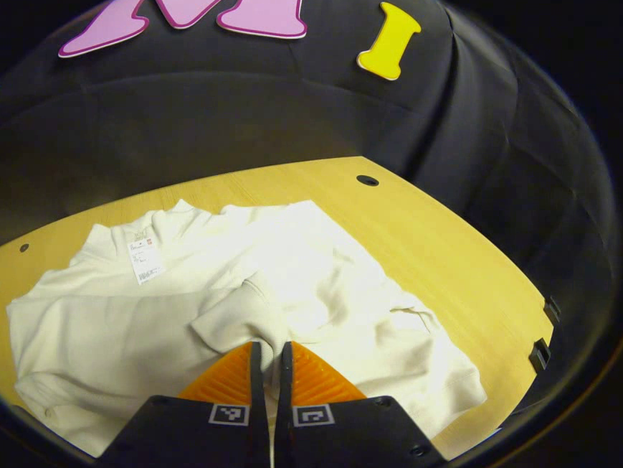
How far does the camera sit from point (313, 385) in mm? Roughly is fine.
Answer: About 84 millimeters
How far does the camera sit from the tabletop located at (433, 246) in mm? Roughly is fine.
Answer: About 366 millimeters
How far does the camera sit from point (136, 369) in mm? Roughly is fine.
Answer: About 124 millimeters
